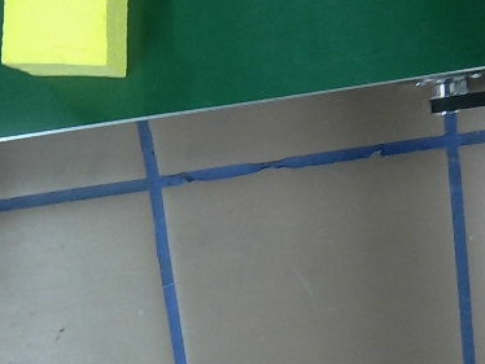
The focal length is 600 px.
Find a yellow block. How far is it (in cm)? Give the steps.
Pixel: (64, 22)
Edges: (4, 15), (126, 15)
Size in pixels = 126 - 4 = 122 px
Real size ≈ 7.5 cm
Distance = focal length * real size / size in pixels = 600 * 7.5 / 122 = 36.9 cm
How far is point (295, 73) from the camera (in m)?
0.405
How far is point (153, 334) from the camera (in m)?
0.518
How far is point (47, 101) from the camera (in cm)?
40.9
